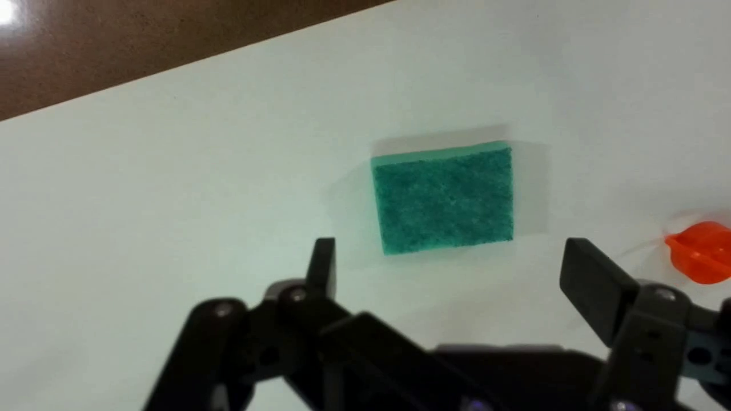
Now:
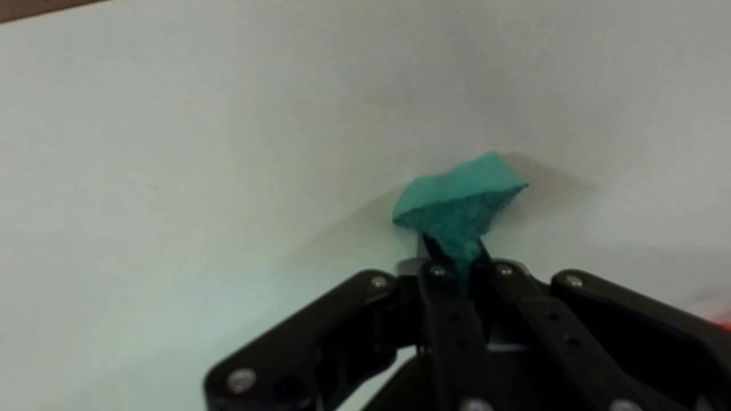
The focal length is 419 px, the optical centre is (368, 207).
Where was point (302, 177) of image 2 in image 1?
[431, 134]
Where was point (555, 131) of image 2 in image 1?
[602, 97]
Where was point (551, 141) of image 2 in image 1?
[599, 104]
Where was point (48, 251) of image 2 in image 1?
[276, 184]
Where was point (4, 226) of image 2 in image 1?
[251, 170]
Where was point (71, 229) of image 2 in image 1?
[289, 170]
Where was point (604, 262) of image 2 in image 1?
[632, 186]
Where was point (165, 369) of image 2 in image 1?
[340, 257]
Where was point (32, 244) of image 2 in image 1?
[267, 180]
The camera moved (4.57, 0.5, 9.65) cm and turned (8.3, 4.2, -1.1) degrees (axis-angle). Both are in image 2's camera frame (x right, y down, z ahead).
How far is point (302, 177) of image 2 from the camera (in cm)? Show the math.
Match in image 1: (431, 134)
Lens distortion: small
Corrected for the turn = (431, 134) rotated by (-8.3, -4.2, 1.1) degrees = (400, 197)
Disparity in x = 400 - 302 = 98 px
Pixels from centre = 400 - 368 = 32 px
Depth = (focal length * move right - pixels from centre * move ahead) / disparity = (419 * 4.57 - 32 * 9.65) / 98 = (1914.83 - 308.8) / 98 = 1606.03 / 98 = 16.4 cm
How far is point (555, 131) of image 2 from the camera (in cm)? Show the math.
Match in image 1: (602, 97)
Lens distortion: small
Corrected for the turn = (602, 97) rotated by (-8.3, -4.2, 1.1) degrees = (559, 167)
Disparity in y = 167 - 131 = 36 px
Pixels from centre = 167 - 207 = -40 px
Depth = (focal length * move down - pixels from centre * move ahead) / disparity = (419 * 0.5 - (-40) * 9.65) / 36 = (209.5 - (-386)) / 36 = 595.5 / 36 = 16.5 cm
